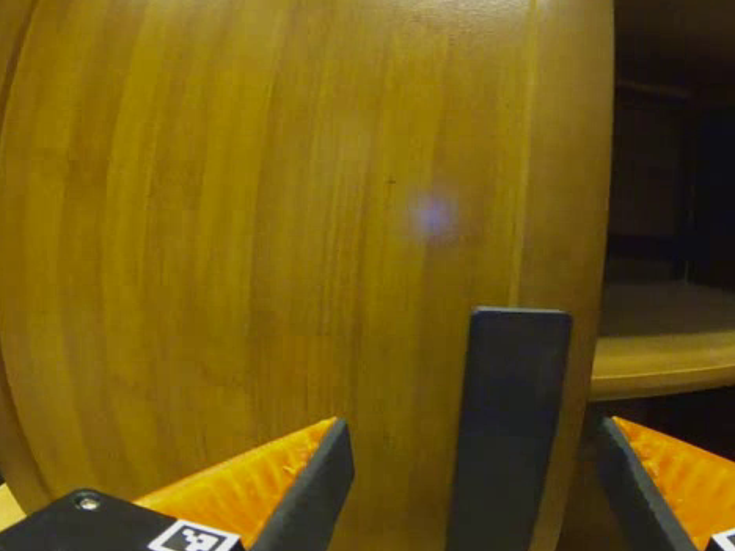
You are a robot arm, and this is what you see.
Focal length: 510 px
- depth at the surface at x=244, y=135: 16.4 cm
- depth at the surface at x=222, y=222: 17.0 cm
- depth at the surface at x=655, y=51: 30.5 cm
